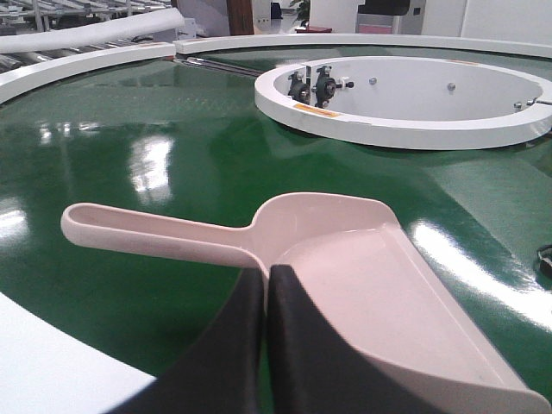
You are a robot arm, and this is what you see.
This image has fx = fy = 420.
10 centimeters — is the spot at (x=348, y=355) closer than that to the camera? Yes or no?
Yes

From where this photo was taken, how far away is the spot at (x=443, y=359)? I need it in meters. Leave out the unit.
0.283

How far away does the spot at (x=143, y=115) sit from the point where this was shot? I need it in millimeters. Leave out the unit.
790

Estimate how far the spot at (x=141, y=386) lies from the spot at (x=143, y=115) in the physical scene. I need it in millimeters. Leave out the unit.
634

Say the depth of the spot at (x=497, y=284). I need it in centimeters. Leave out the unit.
35.9

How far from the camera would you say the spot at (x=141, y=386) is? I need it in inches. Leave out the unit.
8.9

